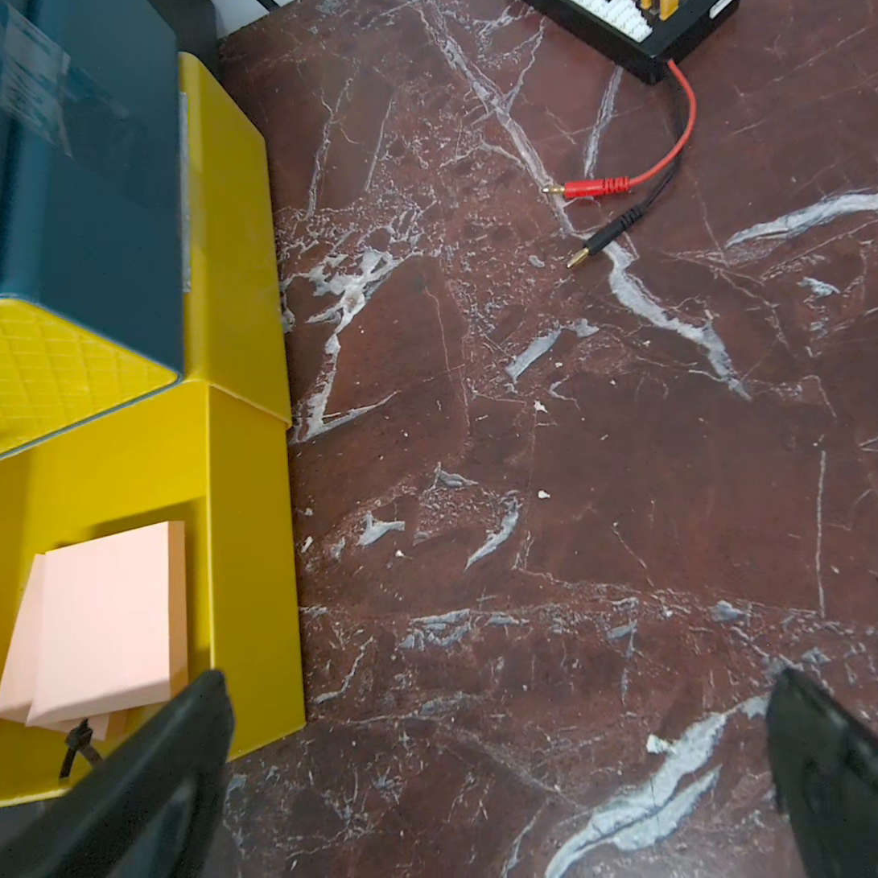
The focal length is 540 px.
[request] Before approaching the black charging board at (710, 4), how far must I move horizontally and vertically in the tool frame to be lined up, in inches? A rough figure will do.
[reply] The gripper should go 4 inches to the right and 5 inches up.
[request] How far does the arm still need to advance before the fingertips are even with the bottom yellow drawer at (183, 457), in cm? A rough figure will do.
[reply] That'd be 20 centimeters.
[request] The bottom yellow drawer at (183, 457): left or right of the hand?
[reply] Left!
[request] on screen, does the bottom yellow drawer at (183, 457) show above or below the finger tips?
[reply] In the shot, the bottom yellow drawer at (183, 457) is above the finger tips.
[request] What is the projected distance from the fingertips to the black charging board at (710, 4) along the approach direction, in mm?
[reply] About 286 millimeters, forward only.
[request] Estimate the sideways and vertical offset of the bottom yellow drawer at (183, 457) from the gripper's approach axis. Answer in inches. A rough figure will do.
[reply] To line the gripper up with the bottom yellow drawer at (183, 457) in its own frame, it should move 7 inches to the left and 3 inches down.
